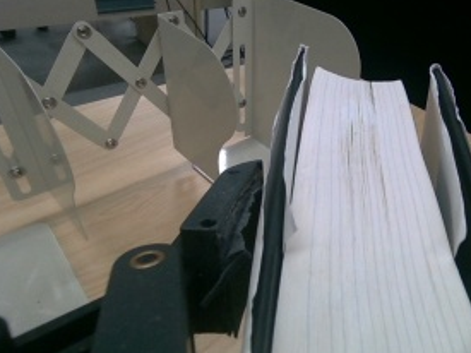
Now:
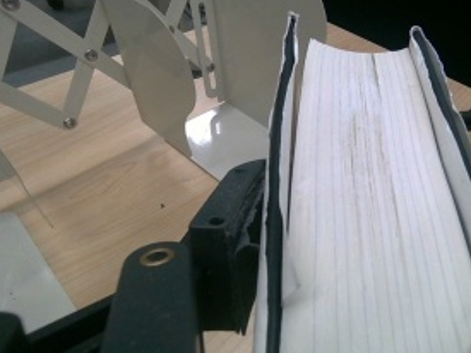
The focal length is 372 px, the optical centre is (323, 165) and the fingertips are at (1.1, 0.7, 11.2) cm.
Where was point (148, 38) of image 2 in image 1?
[192, 71]
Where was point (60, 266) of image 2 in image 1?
[88, 279]
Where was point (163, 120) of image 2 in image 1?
[194, 148]
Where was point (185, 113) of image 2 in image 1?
[221, 141]
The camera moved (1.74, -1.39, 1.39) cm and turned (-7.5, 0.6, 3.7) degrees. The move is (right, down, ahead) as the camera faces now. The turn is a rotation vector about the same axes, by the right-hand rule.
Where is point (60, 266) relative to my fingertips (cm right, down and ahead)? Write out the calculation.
Same point in image 1: (88, 279)
Lens distortion: small
Without the rotation = (88, 279) rotated by (7.5, -0.6, -3.7) degrees = (97, 243)
Parallax in x = 97 - 60 = 37 px
Pixels from centre = 97 - 323 = -226 px
Depth = (focal length * move right - pixels from centre * move ahead) / parallax = (372 * 1.74 - (-226) * 1.39) / 37 = (647.28 - (-314.14)) / 37 = 961.42 / 37 = 26.0 cm
Right of the camera ≈ -18.6 cm
Down from the camera ≈ 7.1 cm
From the fingertips = (right, down, depth) - fingertips = (-18.6, 7.1, 26.0) - (1.1, 0.7, 11.2) = (-19.7, 6.4, 14.8) cm
If I closed now, would that point be between the fingertips? no
